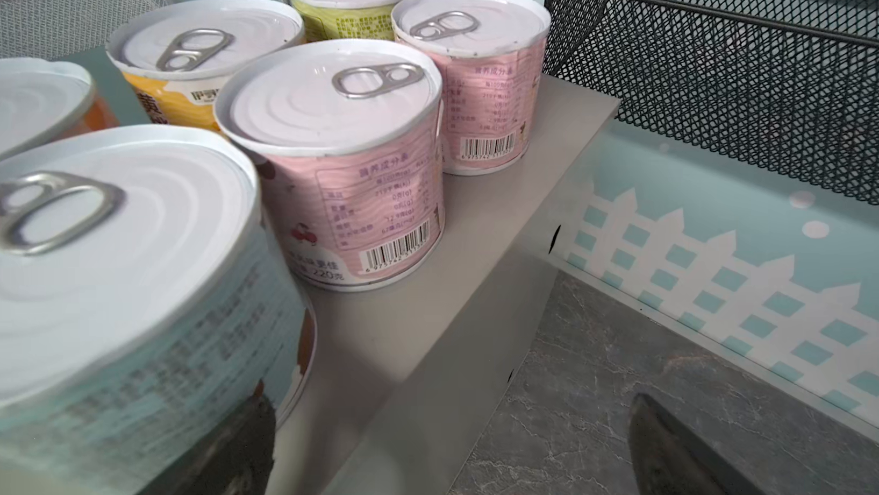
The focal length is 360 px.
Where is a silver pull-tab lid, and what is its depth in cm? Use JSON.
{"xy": [69, 183], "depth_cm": 9.0}
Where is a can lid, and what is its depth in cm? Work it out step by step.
Location: (327, 98)
Opposite edges: (214, 105), (441, 91)
Span in pixels = √((441 - 214)² + (105 - 91)²) = 227 px
Real span ≈ 7.4 cm
Distance from the camera = focal length · real span / span in pixels = 360 · 7.4 / 227 = 11.7 cm
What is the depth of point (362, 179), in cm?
11.0
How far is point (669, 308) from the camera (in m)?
0.554
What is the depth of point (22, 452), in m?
0.065
